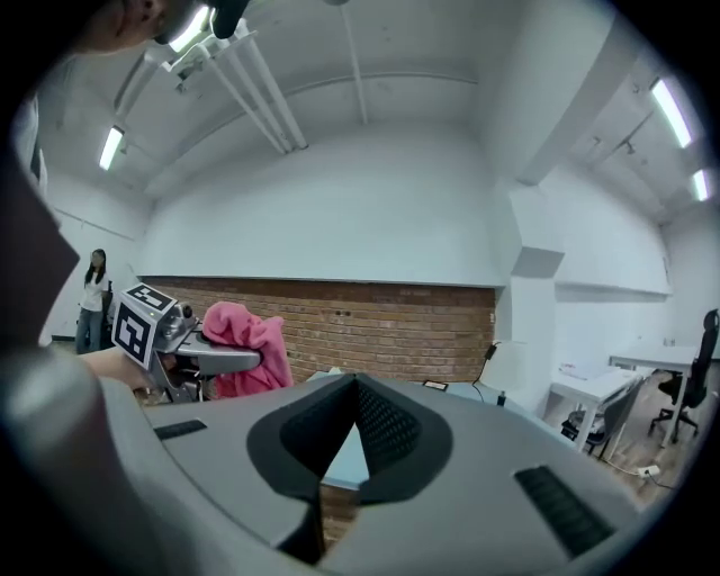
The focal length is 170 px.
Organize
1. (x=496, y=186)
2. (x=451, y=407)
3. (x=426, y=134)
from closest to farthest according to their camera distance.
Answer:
(x=451, y=407), (x=496, y=186), (x=426, y=134)

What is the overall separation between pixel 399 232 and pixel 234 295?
1500 mm

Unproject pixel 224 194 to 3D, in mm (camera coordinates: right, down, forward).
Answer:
(-1475, -1010, 1418)

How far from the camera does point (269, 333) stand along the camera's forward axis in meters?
0.188

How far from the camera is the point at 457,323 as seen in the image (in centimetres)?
103.7

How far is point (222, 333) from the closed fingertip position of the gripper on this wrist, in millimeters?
174

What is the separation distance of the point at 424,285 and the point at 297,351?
1.030 metres

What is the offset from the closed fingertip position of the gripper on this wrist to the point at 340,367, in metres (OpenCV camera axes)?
(-0.130, 0.506, 1.001)

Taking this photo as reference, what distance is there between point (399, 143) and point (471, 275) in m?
1.200

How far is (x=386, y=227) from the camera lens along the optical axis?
1065 mm

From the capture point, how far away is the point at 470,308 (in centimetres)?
103.6

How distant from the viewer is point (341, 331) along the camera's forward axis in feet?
3.774

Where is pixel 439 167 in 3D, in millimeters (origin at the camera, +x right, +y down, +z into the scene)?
(607, -918, 1072)

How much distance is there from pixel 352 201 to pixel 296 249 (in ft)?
1.711

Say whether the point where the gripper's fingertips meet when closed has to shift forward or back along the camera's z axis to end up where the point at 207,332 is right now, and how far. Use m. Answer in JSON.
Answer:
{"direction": "forward", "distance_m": 0.053}

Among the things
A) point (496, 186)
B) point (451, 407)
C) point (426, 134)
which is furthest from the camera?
point (426, 134)

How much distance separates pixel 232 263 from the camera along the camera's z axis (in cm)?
124.0

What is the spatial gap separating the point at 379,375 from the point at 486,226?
124.7cm

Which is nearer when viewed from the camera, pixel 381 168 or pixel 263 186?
pixel 381 168

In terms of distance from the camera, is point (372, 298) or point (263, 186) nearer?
point (372, 298)

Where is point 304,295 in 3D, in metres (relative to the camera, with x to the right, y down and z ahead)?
(-0.418, 0.064, 1.236)

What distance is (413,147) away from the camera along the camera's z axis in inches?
44.34

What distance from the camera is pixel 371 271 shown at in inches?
41.03

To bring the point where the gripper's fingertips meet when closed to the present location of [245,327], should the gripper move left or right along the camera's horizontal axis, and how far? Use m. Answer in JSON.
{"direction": "left", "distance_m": 0.135}

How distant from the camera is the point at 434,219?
1025 millimetres

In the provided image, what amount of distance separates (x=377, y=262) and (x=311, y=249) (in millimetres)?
466

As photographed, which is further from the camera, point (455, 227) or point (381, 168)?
point (381, 168)
